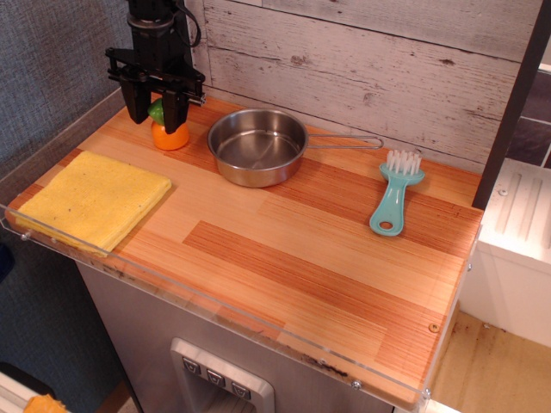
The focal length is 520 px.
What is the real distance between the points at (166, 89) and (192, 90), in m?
0.024
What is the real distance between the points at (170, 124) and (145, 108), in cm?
4.2
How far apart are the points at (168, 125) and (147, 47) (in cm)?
7.8
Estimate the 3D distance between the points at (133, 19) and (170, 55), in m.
0.047
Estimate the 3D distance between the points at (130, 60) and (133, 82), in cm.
2.0
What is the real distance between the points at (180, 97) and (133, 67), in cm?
5.7
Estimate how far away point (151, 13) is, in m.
0.432
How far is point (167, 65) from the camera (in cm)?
47.3
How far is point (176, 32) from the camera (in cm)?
46.7
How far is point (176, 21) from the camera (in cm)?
46.1
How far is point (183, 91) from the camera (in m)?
0.482
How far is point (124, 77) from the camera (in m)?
0.486
